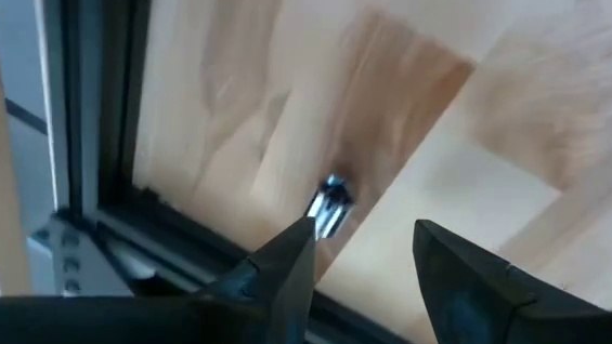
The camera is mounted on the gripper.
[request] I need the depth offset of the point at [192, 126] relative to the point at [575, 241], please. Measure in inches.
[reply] 1.1 inches
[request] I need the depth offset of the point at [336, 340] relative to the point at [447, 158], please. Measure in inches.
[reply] 1.7 inches
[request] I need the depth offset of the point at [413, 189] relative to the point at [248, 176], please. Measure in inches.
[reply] -0.8 inches
